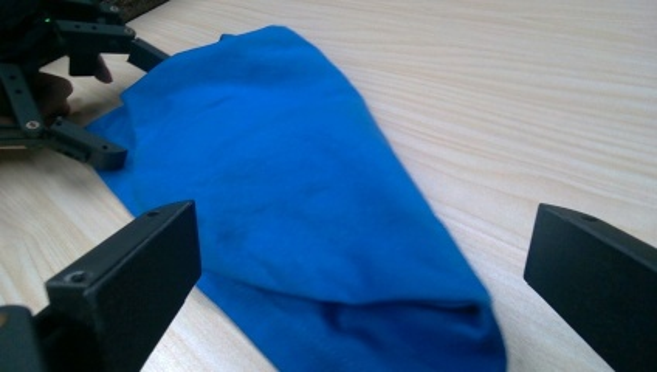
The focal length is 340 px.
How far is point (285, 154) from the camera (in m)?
0.200
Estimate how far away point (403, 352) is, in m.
0.117
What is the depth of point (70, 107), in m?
0.297
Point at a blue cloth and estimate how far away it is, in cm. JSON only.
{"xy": [341, 279], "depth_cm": 14.2}
